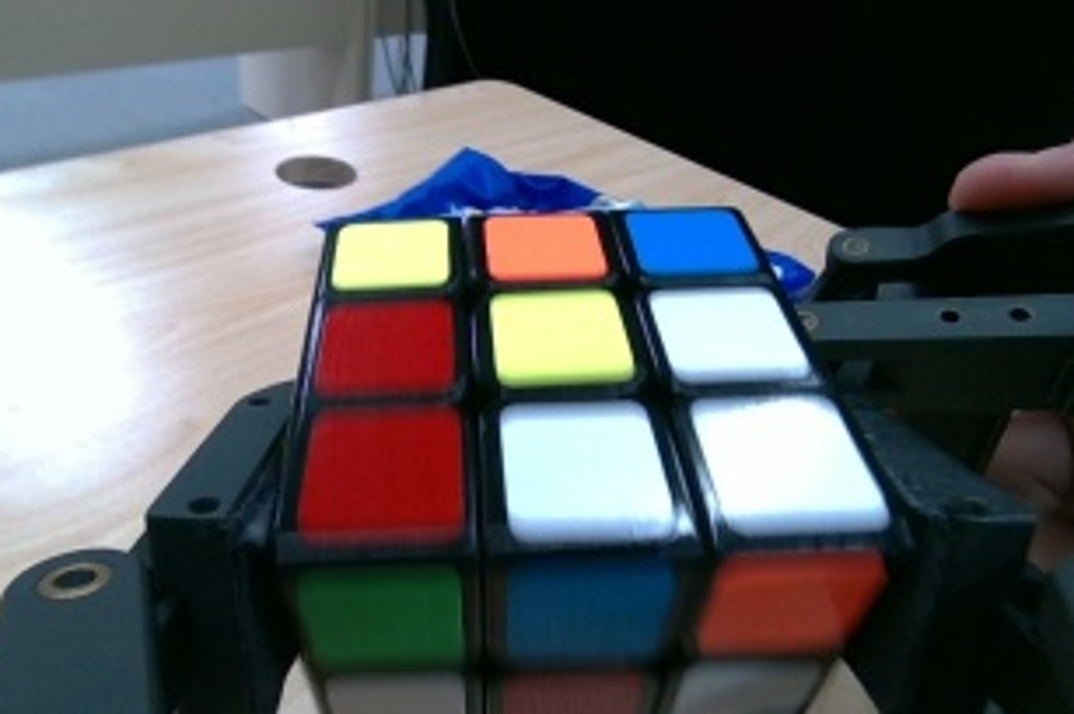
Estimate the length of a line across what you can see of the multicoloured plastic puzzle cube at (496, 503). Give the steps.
True size ≈ 5.3 cm
Opposite edges: (279, 513), (881, 488)
Size in the image = √((881 − 279)² + (513 − 488)²) = 603 px
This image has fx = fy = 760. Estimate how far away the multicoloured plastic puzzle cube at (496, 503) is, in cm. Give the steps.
Depth = focal length × true size / size in the image = 760 × 5.3 / 603 = 6.7 cm
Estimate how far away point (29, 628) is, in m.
0.062
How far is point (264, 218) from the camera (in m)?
0.414
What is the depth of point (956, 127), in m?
0.818
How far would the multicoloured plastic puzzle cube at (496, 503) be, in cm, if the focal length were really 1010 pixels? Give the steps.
Depth = focal length × true size / size in the image = 1010 × 5.3 / 603 = 8.9 cm
